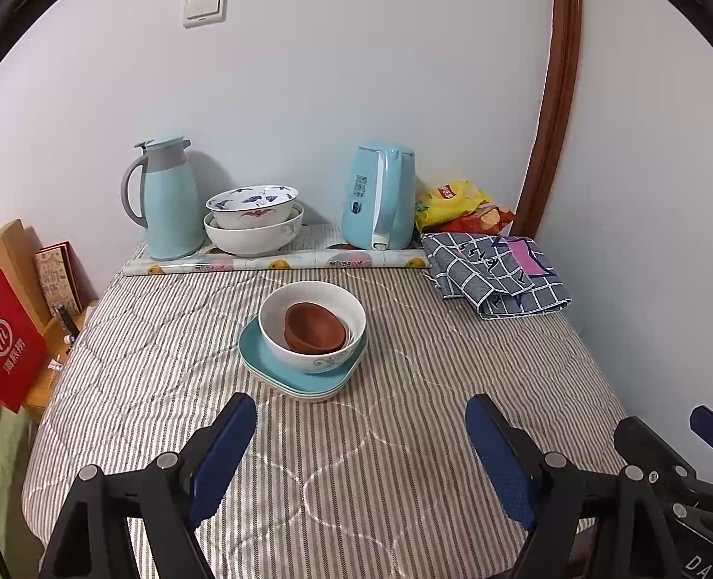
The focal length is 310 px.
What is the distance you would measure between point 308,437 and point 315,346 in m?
0.10

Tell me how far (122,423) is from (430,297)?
0.50 metres

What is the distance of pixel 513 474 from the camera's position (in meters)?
0.07

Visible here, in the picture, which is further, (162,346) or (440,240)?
(440,240)

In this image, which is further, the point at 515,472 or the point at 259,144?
the point at 259,144

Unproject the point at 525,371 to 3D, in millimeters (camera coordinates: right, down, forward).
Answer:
(252, 118, 397)

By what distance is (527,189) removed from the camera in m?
0.71

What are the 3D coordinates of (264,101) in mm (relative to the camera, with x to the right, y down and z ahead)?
(-189, -391, 529)

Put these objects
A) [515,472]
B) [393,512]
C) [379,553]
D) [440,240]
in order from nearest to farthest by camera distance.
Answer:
[515,472]
[379,553]
[393,512]
[440,240]

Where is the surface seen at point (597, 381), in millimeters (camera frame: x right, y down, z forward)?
(404, 144, 381)

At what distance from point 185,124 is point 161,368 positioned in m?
0.50

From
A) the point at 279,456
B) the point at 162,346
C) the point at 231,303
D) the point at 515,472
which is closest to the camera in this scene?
the point at 515,472

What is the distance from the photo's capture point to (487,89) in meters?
0.56

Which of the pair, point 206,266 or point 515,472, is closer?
point 515,472

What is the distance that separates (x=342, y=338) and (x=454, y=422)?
16.6cm

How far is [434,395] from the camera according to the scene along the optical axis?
354 millimetres

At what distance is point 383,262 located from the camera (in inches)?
21.82

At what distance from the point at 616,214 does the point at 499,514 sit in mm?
605

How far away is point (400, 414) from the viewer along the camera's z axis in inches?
13.10

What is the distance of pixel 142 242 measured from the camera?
0.60 metres

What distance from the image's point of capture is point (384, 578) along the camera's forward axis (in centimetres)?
18.3

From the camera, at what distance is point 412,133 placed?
61.8cm

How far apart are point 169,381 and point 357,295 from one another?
314mm
